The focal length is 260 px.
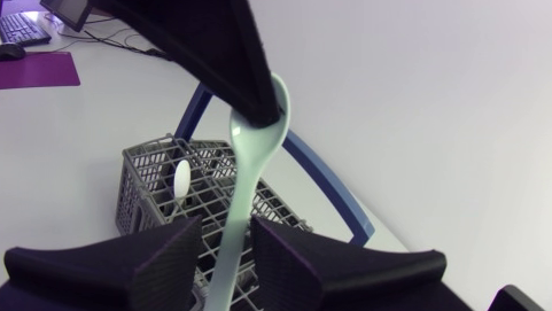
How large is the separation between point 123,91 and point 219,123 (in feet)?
0.859

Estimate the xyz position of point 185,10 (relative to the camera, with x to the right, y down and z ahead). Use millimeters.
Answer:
(-29, -50, 75)

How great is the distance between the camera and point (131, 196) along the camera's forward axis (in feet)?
0.798

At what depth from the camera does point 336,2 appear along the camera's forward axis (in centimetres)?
66.3

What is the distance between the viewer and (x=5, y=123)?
266 millimetres

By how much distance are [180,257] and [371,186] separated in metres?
0.683

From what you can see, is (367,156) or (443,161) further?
(367,156)

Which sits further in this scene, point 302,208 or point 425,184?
point 425,184

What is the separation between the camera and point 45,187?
0.822 ft

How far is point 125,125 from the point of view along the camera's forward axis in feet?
1.484

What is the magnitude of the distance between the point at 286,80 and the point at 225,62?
2.475 ft

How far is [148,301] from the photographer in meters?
0.046

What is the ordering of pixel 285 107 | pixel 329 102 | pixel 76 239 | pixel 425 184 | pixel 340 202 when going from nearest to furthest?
pixel 285 107
pixel 340 202
pixel 76 239
pixel 425 184
pixel 329 102

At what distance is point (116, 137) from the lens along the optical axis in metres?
0.412

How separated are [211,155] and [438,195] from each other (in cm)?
57.7

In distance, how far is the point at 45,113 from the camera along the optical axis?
34.6 cm

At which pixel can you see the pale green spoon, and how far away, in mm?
(251,148), 109 mm

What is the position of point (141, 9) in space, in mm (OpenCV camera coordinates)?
(-43, -50, 69)
